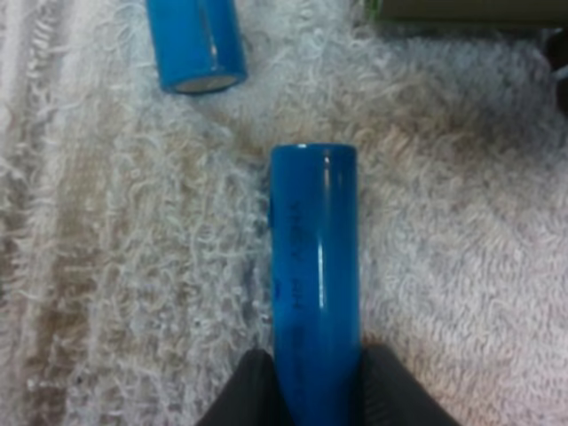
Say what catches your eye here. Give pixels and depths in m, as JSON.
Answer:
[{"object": "blue cylinder", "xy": [315, 285], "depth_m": 0.090}, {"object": "white mat", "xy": [461, 265], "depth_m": 0.121}]

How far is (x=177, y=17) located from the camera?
105mm

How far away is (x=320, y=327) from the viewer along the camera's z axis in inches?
3.56

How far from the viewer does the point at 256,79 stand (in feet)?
0.39

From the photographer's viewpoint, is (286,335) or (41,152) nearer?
(286,335)

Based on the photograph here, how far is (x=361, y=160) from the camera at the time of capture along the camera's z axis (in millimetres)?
120

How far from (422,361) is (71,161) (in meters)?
0.09

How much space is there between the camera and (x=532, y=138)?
0.12 metres

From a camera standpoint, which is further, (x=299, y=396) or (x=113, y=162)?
(x=113, y=162)

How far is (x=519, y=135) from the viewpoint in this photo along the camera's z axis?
0.12 m

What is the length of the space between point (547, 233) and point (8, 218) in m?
0.12

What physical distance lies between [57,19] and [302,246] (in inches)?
3.00

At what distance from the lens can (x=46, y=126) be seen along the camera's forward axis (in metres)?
0.12

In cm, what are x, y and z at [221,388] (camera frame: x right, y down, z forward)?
(-1.6, 3.7, 12.1)

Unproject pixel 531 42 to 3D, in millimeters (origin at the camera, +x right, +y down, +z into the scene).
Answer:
(51, -39, 118)

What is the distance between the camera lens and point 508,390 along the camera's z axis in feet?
0.40

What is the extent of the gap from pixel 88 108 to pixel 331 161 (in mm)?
60
